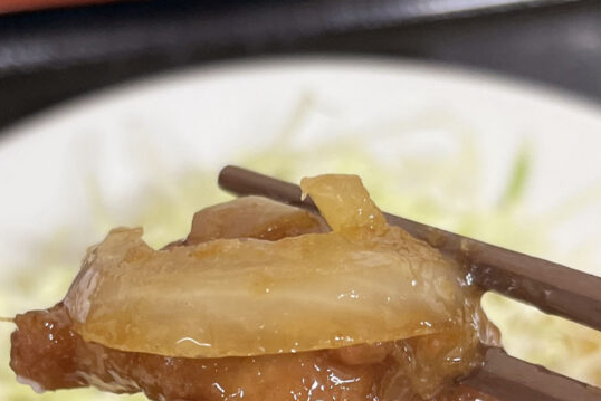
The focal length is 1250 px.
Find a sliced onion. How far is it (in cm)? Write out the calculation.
Location: (269, 287)
Endpoints: (65, 301), (460, 274)
Apparent size = sqrt((460 - 65)**2 + (301 - 274)**2) = 396 px
Real size ~ 4.8 cm
Depth = focal length * real size / apparent size = 1250 * 4.8 / 396 = 15.2 cm
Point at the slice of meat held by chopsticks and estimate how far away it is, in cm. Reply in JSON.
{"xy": [297, 351], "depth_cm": 15.1}
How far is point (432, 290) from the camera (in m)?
0.16
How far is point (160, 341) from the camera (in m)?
0.15
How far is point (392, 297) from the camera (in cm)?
15.2
